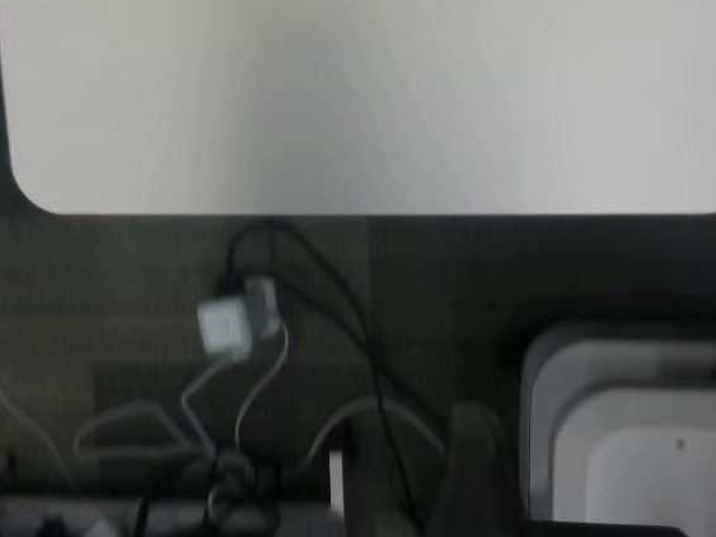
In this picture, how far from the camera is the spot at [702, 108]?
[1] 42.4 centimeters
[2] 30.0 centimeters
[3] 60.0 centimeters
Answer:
1
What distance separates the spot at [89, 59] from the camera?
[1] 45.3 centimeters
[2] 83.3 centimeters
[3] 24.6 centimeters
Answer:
1
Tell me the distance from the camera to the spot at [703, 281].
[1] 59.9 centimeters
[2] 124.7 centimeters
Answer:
2
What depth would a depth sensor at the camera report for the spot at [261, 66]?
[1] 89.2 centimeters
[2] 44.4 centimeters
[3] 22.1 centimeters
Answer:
2
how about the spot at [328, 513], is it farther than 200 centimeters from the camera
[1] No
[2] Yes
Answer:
1
